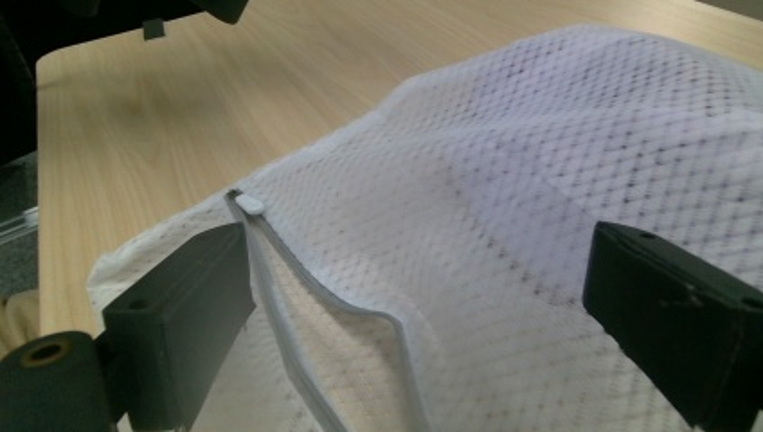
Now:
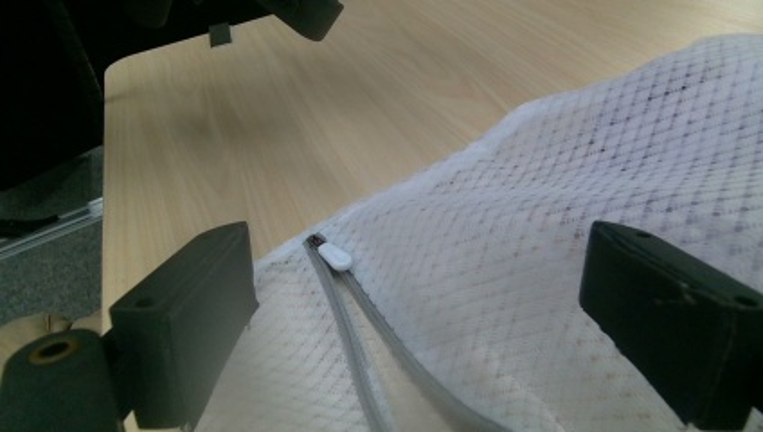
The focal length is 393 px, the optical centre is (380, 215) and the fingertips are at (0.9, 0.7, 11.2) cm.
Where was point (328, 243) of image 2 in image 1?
[244, 195]
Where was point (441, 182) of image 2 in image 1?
[341, 143]
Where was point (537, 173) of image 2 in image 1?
[417, 131]
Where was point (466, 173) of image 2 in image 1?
[362, 135]
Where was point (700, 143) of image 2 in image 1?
[541, 102]
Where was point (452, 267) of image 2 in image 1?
[349, 207]
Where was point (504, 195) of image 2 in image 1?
[391, 148]
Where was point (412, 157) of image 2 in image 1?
[322, 127]
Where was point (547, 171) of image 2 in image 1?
[425, 129]
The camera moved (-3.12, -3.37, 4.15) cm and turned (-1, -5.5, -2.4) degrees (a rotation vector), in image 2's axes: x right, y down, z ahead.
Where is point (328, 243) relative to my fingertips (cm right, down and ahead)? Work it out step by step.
Match in image 1: (244, 195)
Lens distortion: small
With the camera's turn undone = (244, 195) rotated by (1, 5.5, 2.4) degrees = (286, 184)
Disparity in y = 184 - 243 = -59 px
Pixels from centre = 184 - 215 = -31 px
Depth = (focal length * move down - pixels from centre * move ahead) / disparity = (393 * (-3.37) - (-31) * 4.15) / (-59) = (-1324.41 - (-128.65)) / (-59) = -1195.76 / (-59) = 20.3 cm
Right of the camera = (x - centre x) * depth / focal length = (328 - 380) * 20.3 / 393 = -2.7 cm
Down from the camera = (y - centre y) * depth / focal length = (243 - 215) * 20.3 / 393 = 1.4 cm
Offset = (right, down, depth) - fingertips = (-2.7, 1.4, 20.3) - (0.9, 0.7, 11.2) = (-3.6, 0.7, 9.1) cm
Between the fingers? no
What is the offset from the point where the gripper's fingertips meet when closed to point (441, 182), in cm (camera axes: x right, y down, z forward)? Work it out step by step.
Match in image 1: (341, 143)
Lens distortion: small
With the camera's turn undone = (341, 143) rotated by (1, 5.5, 2.4) degrees = (382, 135)
Disparity in x = 382 - 441 = -59 px
Pixels from centre = 382 - 380 = 2 px
Depth = (focal length * move right - pixels from centre * move ahead) / disparity = (393 * (-3.12) - 2 * 4.15) / (-59) = (-1226.16 - 8.3) / (-59) = -1234.46 / (-59) = 20.9 cm
Right of the camera = (x - centre x) * depth / focal length = (441 - 380) * 20.9 / 393 = 3.2 cm
Down from the camera = (y - centre y) * depth / focal length = (182 - 215) * 20.9 / 393 = -1.8 cm
Offset = (right, down, depth) - fingertips = (3.2, -1.8, 20.9) - (0.9, 0.7, 11.2) = (2.3, -2.5, 9.7) cm
Between the fingers? no
